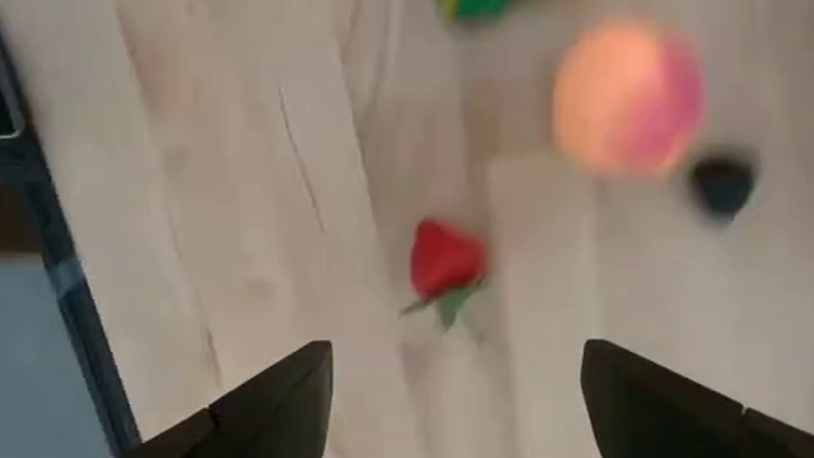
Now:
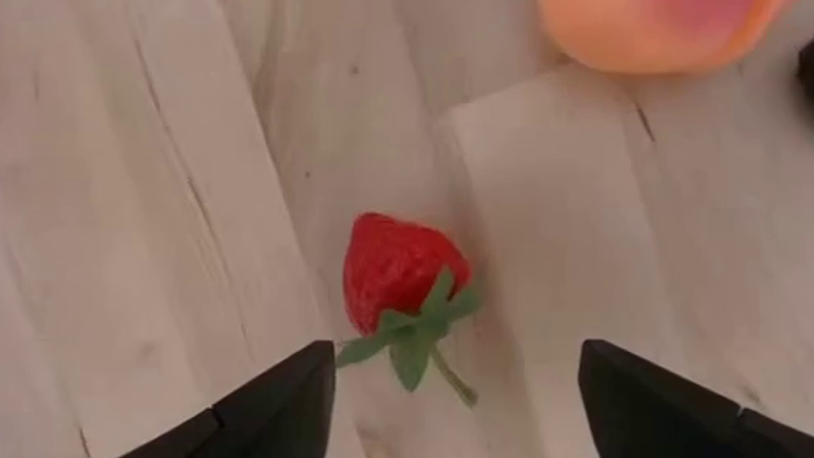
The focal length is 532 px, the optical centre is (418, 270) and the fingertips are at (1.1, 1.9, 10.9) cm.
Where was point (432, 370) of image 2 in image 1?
[459, 320]
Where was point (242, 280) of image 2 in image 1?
[334, 245]
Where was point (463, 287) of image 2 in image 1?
[484, 279]
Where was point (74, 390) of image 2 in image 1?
[205, 306]
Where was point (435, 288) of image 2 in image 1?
[470, 280]
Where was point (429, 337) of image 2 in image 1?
[458, 299]
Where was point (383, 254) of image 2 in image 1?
[438, 253]
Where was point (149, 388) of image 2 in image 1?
[260, 309]
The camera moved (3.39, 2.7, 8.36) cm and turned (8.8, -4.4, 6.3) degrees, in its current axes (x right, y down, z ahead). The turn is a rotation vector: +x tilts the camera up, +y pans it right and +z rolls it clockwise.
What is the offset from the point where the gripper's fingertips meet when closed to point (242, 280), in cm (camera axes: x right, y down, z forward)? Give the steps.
In image 1: (334, 245)
Lens distortion: small
With the camera's turn undone = (334, 245) rotated by (-8.8, 4.4, -6.3) degrees = (377, 334)
Parallax in x = 377 - 242 = 135 px
Pixels from centre = 377 - 418 = -41 px
Depth = (focal length * move right - pixels from centre * move ahead) / parallax = (532 * 3.39 - (-41) * 8.36) / 135 = (1803.48 - (-342.76)) / 135 = 2146.24 / 135 = 15.9 cm
Right of the camera = (x - centre x) * depth / focal length = (242 - 418) * 15.9 / 532 = -5.3 cm
Down from the camera = (y - centre y) * depth / focal length = (280 - 270) * 15.9 / 532 = 0.3 cm
From the fingertips = (right, down, depth) - fingertips = (-5.3, 0.3, 15.9) - (1.1, 1.9, 10.9) = (-6.4, -1.6, 5.0) cm
Between the fingers? no
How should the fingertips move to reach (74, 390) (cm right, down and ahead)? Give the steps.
In image 1: (205, 306)
Lens distortion: small
With the camera's turn undone = (205, 306) rotated by (-8.8, 4.4, -6.3) degrees = (256, 409)
Parallax in x = 256 - 74 = 182 px
Pixels from centre = 256 - 418 = -162 px
Depth = (focal length * move right - pixels from centre * move ahead) / parallax = (532 * 3.39 - (-162) * 8.36) / 182 = (1803.48 - (-1354.32)) / 182 = 3157.8 / 182 = 17.4 cm
Right of the camera = (x - centre x) * depth / focal length = (74 - 418) * 17.4 / 532 = -11.3 cm
Down from the camera = (y - centre y) * depth / focal length = (390 - 270) * 17.4 / 532 = 3.9 cm
From the fingertips = (right, down, depth) - fingertips = (-11.3, 3.9, 17.4) - (1.1, 1.9, 10.9) = (-12.4, 2.0, 6.5) cm
Between the fingers? no
